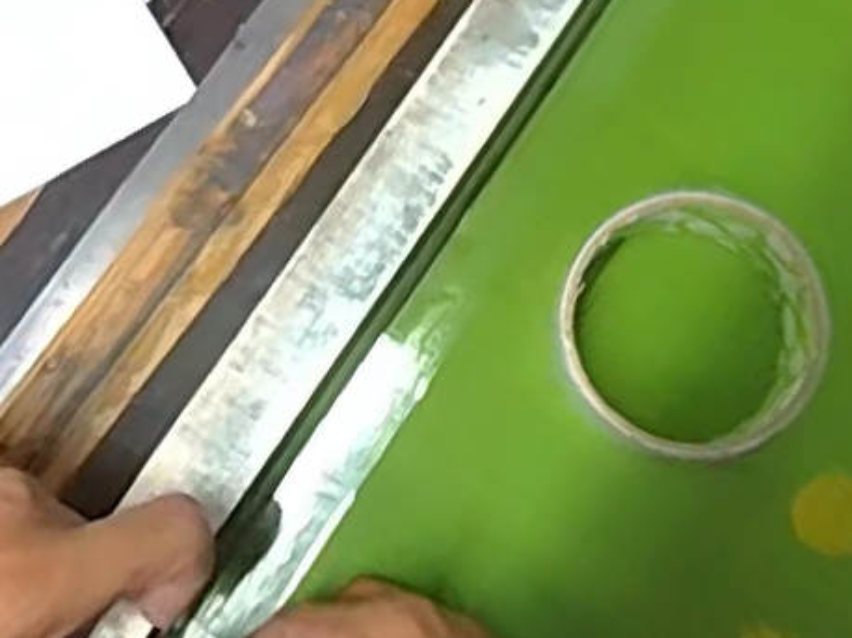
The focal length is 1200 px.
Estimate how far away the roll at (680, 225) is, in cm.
39.3
